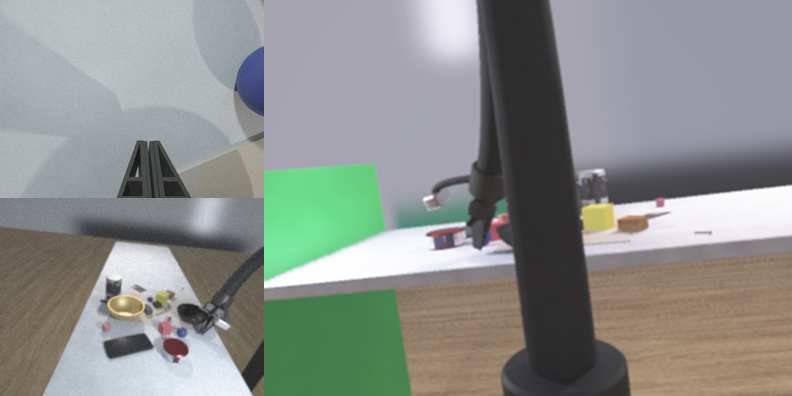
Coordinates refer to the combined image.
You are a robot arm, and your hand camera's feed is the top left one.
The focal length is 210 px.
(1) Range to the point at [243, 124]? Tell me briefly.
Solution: Measured from the camera, the point at [243, 124] is 13.5cm away.
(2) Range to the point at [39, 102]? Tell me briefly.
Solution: Measured from the camera, the point at [39, 102] is 9.6cm away.
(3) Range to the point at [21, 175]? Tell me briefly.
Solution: Measured from the camera, the point at [21, 175] is 9.8cm away.
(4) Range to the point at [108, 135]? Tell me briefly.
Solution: Measured from the camera, the point at [108, 135] is 10.8cm away.
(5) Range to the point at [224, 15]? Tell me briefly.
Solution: Measured from the camera, the point at [224, 15] is 11.8cm away.
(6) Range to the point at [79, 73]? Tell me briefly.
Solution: Measured from the camera, the point at [79, 73] is 9.9cm away.
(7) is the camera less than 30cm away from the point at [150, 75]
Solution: yep
